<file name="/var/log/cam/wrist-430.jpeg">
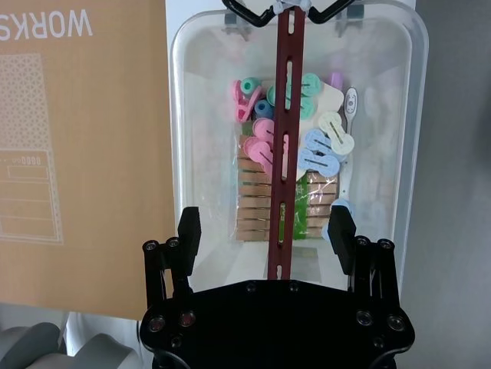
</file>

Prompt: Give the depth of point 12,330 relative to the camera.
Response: 604 mm.

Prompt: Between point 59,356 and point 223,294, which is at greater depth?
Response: Point 59,356.

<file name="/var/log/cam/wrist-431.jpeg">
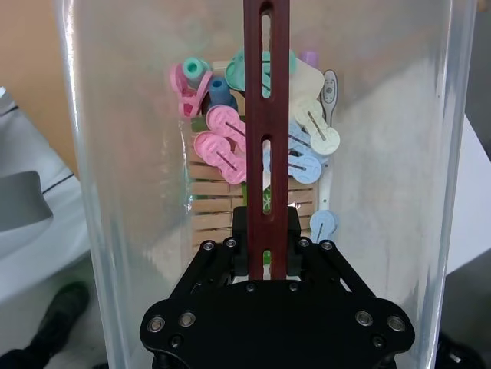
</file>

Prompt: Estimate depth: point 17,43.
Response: 422 mm.

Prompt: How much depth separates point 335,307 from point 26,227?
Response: 328 mm.

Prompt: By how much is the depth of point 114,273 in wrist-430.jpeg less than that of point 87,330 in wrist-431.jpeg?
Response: 548 mm.

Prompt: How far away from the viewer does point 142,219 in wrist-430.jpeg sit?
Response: 499 mm.

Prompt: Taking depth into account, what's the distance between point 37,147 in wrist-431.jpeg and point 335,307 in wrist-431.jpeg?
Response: 645 mm.

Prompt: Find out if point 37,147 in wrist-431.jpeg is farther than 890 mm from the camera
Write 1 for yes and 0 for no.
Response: 0

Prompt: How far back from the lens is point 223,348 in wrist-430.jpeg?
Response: 100 mm.

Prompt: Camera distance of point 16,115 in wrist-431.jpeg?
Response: 563 mm.

